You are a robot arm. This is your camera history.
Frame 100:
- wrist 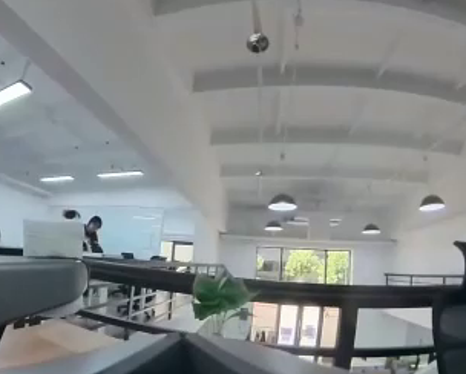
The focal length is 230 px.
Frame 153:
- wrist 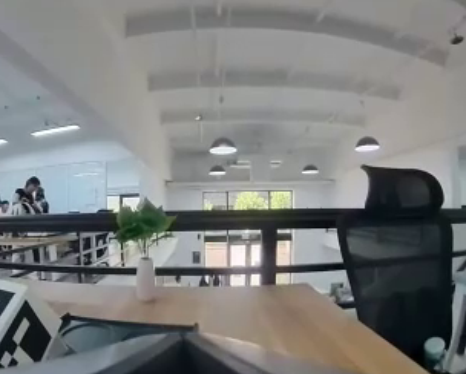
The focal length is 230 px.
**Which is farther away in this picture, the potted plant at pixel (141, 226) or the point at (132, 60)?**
point at (132, 60)

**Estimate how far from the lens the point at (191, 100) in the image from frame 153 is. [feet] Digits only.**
16.5

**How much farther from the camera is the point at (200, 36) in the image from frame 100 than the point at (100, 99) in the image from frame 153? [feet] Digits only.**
1.2

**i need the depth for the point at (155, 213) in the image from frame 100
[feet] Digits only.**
18.2

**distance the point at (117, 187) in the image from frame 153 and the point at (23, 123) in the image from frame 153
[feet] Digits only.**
9.8

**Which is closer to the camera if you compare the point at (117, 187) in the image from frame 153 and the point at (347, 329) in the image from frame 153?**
point at (347, 329) in the image from frame 153

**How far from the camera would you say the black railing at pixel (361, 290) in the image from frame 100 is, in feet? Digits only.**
2.4

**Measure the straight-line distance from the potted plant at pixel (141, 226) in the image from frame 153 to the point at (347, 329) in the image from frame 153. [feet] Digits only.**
1.8

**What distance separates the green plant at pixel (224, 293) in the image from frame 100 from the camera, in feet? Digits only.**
1.5

